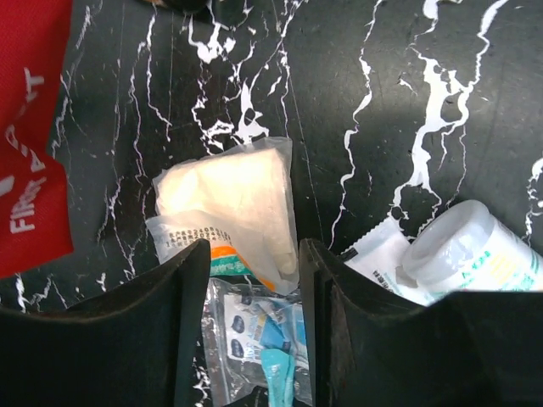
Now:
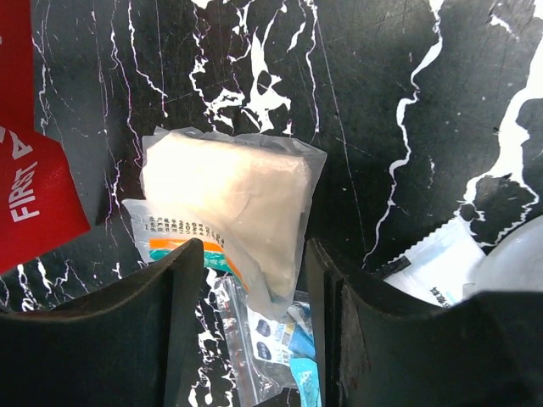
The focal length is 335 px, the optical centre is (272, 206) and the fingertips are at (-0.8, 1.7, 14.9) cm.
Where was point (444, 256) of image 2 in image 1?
[381, 247]
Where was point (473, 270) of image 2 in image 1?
[402, 256]
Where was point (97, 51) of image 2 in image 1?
[117, 89]
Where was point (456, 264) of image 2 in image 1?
[390, 252]
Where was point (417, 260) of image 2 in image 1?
[363, 250]
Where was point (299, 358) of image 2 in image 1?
[268, 350]
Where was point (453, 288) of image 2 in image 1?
[389, 271]
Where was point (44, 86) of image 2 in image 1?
[63, 114]
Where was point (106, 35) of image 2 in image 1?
[127, 78]
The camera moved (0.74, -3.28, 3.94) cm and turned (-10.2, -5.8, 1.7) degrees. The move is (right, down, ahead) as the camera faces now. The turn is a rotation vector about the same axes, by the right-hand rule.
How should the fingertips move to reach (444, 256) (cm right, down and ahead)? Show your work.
In image 1: (381, 247)
Lens distortion: small
With the camera's turn undone = (381, 247) rotated by (10.2, 5.8, -1.7) degrees = (420, 184)
Disparity in y = 184 - 256 = -72 px
Pixels from centre = 184 - 206 = -22 px
Depth = (focal length * move down - pixels from centre * move ahead) / disparity = (335 * (-3.28) - (-22) * 3.94) / (-72) = (-1098.8 - (-86.68)) / (-72) = -1012.12 / (-72) = 14.1 cm
Right of the camera = (x - centre x) * depth / focal length = (444 - 272) * 14.1 / 335 = 7.2 cm
Down from the camera = (y - centre y) * depth / focal length = (256 - 206) * 14.1 / 335 = 2.1 cm
Offset = (right, down, depth) - fingertips = (7.2, 2.1, 14.1) - (-0.8, 1.7, 14.9) = (8.0, 0.4, -0.8) cm
Is that point where the fingertips would close? no
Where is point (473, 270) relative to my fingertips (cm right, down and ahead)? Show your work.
In image 1: (402, 256)
Lens distortion: small
With the camera's turn undone = (402, 256) rotated by (10.2, 5.8, -1.7) degrees = (442, 192)
Disparity in y = 192 - 270 = -78 px
Pixels from centre = 192 - 206 = -14 px
Depth = (focal length * move down - pixels from centre * move ahead) / disparity = (335 * (-3.28) - (-14) * 3.94) / (-78) = (-1098.8 - (-55.16)) / (-78) = -1043.64 / (-78) = 13.4 cm
Right of the camera = (x - centre x) * depth / focal length = (473 - 272) * 13.4 / 335 = 8.0 cm
Down from the camera = (y - centre y) * depth / focal length = (270 - 206) * 13.4 / 335 = 2.6 cm
Offset = (right, down, depth) - fingertips = (8.0, 2.6, 13.4) - (-0.8, 1.7, 14.9) = (8.8, 0.9, -1.5) cm
Is that point where the fingertips would close? no
